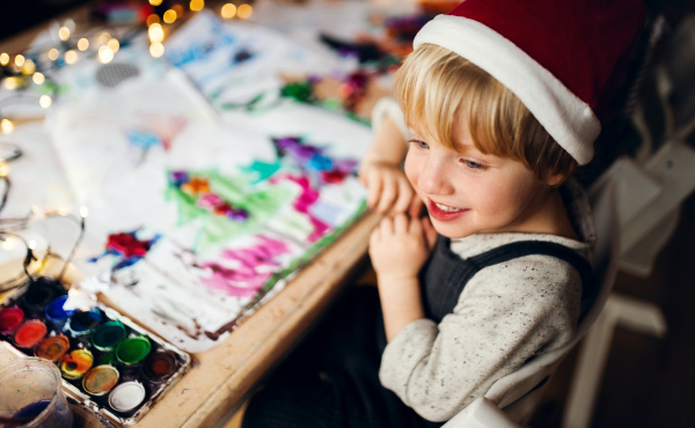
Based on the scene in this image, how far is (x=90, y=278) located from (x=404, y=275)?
436mm

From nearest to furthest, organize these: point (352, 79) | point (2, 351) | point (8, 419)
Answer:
point (8, 419), point (2, 351), point (352, 79)

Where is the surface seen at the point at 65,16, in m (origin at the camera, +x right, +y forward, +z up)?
(-0.76, 1.17, 0.53)

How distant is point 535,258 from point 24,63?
1.12 metres

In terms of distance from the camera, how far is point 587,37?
1.49ft

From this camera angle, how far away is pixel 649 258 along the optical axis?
1.02m

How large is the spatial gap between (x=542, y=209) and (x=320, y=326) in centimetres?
44

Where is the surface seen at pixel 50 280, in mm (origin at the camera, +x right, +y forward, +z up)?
(-392, 575, -88)

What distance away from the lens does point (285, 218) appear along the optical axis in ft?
2.33

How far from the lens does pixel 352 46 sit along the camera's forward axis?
1.17 m

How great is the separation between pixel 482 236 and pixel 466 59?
251 millimetres

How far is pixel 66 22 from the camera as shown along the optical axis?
111 cm

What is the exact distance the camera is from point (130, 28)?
1148mm

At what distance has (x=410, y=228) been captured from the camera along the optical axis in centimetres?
69

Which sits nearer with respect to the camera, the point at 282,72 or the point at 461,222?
the point at 461,222

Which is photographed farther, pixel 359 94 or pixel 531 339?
pixel 359 94

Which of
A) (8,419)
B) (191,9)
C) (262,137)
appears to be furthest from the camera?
(191,9)

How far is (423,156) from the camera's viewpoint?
551mm

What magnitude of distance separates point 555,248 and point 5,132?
96 centimetres

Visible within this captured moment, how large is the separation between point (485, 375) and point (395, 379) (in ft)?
0.42

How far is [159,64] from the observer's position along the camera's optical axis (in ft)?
3.36

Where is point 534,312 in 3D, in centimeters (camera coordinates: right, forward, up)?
(21, 49, -11)

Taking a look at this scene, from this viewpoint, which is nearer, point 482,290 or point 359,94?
point 482,290
